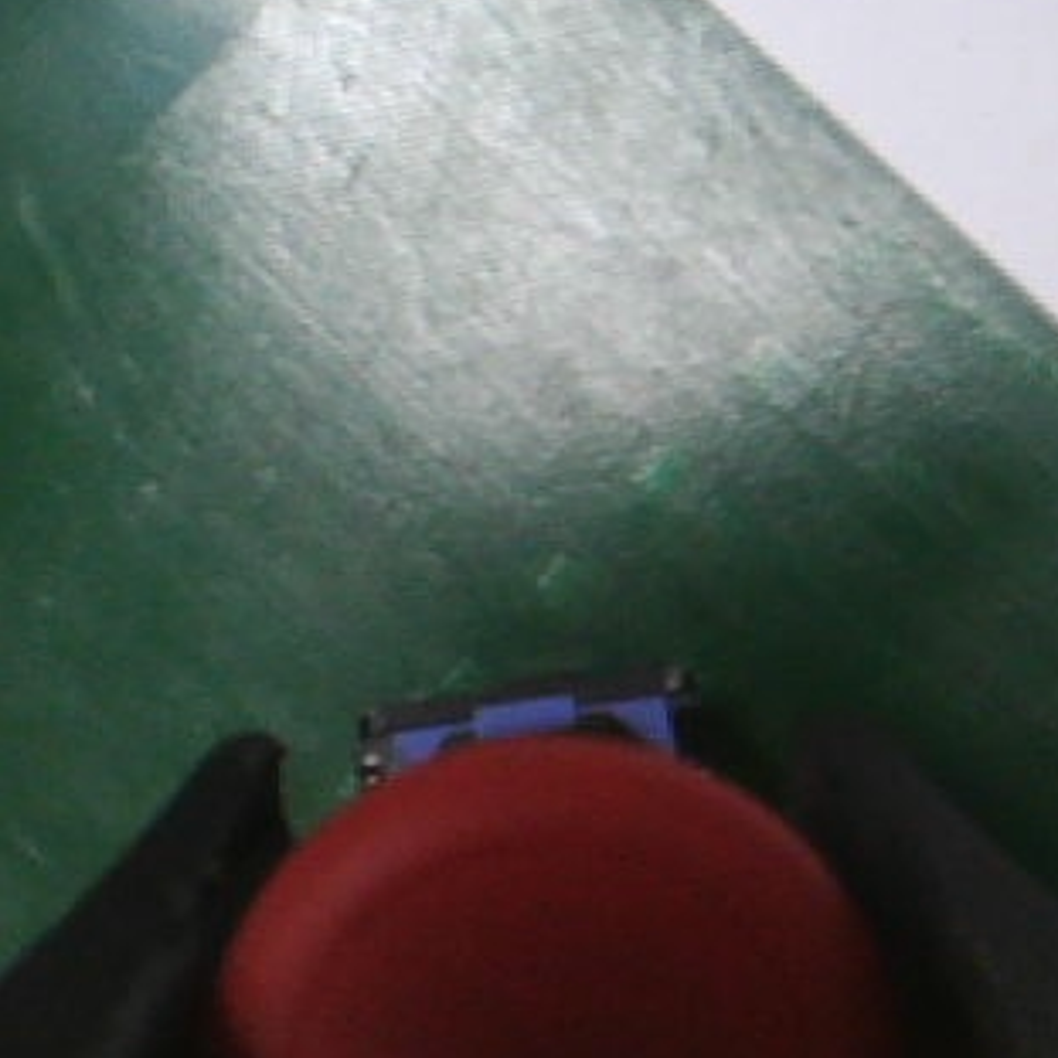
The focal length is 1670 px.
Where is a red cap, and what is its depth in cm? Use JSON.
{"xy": [573, 988], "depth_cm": 8.4}
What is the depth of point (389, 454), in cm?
16.5
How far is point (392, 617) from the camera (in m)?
0.164
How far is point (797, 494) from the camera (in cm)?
16.0
